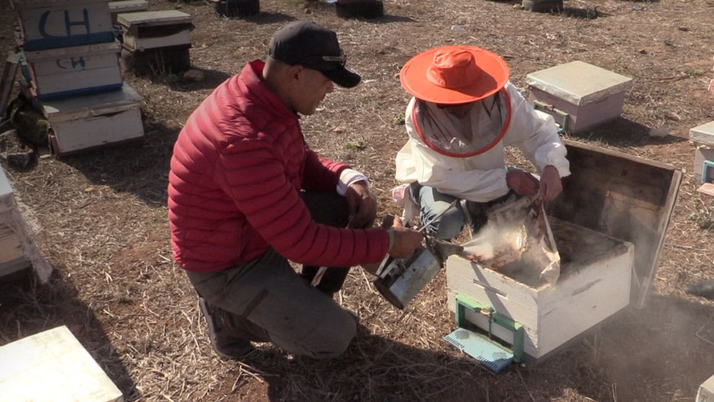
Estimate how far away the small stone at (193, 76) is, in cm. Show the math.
Edge pixels: (182, 74), (204, 75)
Actual size ≈ 21.7 cm
Size in the image = √((204 - 182)² + (75 - 74)²) = 22 px
Focal length ≈ 680 px
Depth = focal length · actual size / size in the image = 680 · 21.7 / 22 = 670.7 cm
